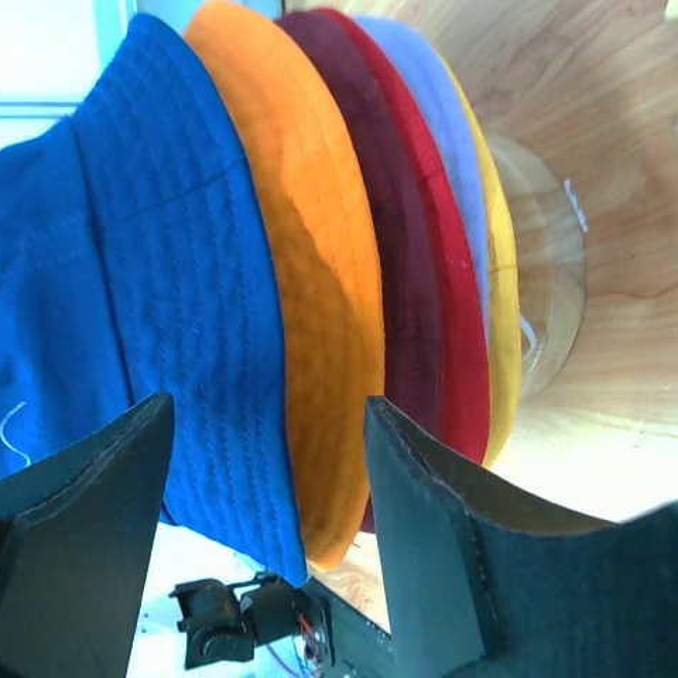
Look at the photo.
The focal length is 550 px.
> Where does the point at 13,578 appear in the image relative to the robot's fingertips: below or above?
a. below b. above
a
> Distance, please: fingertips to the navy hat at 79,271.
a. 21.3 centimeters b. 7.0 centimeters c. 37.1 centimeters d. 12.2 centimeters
b
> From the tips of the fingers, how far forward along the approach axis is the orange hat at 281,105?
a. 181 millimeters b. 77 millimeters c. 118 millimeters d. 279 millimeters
b
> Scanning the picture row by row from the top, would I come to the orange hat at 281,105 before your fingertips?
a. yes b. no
a
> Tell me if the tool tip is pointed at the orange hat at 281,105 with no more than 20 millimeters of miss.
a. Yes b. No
b
